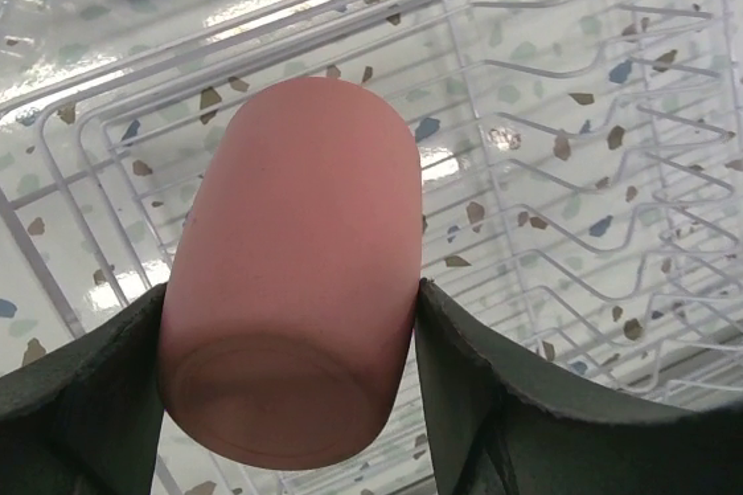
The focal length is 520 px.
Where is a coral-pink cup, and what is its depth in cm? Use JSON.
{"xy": [288, 315], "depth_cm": 10.2}
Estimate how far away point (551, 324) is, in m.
0.363
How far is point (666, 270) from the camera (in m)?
0.370
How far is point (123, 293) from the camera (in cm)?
30.3
